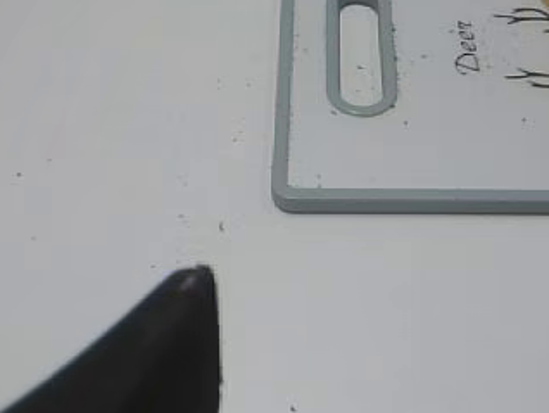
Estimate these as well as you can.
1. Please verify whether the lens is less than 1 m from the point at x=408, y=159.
Yep.
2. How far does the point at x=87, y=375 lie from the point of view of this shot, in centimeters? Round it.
9 cm.
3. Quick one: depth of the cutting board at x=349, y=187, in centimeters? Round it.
43 cm.
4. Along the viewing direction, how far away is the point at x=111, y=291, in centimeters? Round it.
40 cm.
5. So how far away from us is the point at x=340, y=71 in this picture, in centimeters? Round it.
47 cm.
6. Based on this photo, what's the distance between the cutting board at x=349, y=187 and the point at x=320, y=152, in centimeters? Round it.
3 cm.
